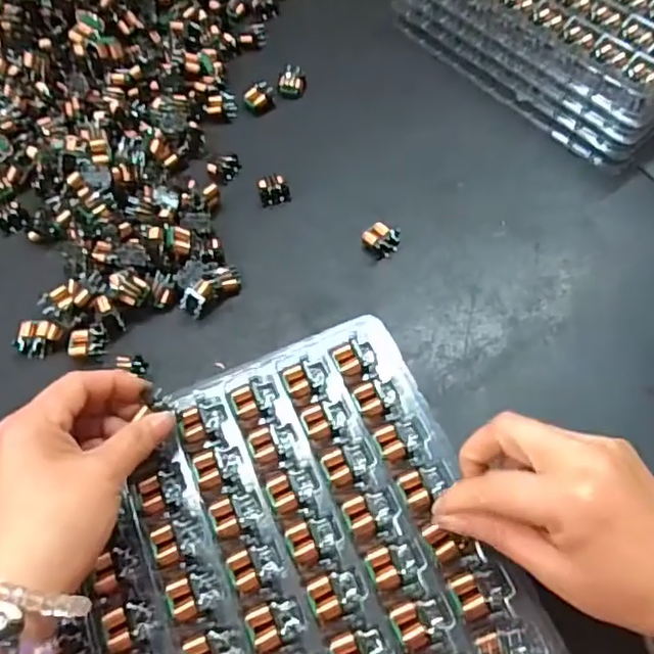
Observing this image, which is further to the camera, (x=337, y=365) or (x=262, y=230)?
(x=262, y=230)

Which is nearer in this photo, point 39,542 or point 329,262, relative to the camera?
point 39,542

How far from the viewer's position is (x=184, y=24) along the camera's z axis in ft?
1.667

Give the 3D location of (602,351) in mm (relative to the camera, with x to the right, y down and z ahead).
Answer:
(173, 15, 381)

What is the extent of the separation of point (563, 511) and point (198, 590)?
6.95 inches

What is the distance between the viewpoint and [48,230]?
16.87 inches

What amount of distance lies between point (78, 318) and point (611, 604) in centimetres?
33.5

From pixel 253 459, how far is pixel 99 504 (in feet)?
0.285

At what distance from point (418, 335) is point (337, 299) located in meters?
0.059

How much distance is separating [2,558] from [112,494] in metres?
0.051

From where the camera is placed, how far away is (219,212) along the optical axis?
17.44 inches

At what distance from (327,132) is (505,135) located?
0.460ft

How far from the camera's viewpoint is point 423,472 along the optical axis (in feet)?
1.056

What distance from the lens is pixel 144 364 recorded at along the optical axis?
1.268 ft

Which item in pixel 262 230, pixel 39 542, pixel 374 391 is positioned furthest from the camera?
pixel 262 230

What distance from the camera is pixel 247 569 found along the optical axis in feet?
1.000

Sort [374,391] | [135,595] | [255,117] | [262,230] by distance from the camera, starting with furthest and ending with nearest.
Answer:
1. [255,117]
2. [262,230]
3. [374,391]
4. [135,595]

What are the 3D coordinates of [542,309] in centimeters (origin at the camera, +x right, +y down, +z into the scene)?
(14.2, -1.2, 39.8)

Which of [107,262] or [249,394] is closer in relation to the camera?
[249,394]

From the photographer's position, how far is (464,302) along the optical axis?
0.404 metres

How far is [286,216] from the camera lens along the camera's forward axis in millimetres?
445

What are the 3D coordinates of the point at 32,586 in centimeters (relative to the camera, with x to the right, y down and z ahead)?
(-11.5, 10.1, 23.6)

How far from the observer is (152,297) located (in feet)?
1.312
